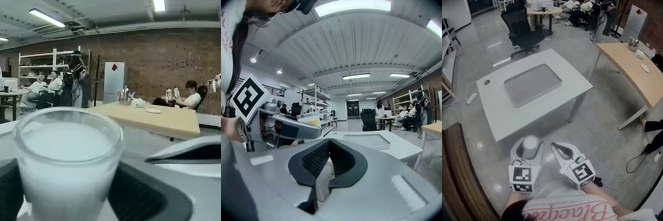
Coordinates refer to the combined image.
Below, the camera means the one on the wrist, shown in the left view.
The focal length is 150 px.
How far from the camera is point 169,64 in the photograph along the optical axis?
3042mm

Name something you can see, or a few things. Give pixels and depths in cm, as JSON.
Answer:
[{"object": "cup", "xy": [66, 173], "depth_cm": 7.3}]

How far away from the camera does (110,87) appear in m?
3.052

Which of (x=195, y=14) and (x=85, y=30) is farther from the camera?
(x=85, y=30)

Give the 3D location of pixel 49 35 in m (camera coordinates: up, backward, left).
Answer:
(2.014, -3.467, 1.563)

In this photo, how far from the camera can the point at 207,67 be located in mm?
2835

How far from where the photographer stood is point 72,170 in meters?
0.074

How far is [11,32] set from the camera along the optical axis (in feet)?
11.175

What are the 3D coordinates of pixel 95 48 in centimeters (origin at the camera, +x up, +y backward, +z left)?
(149.8, -346.1, 31.8)

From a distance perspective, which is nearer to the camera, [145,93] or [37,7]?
[37,7]

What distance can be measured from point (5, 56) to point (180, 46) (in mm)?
4813

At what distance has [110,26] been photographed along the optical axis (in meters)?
3.296

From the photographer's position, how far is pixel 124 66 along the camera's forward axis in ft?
9.560

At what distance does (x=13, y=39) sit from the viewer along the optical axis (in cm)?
359.5

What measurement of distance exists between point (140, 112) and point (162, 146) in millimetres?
1084

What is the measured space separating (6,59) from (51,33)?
180.0 cm

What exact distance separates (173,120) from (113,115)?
39.3 centimetres
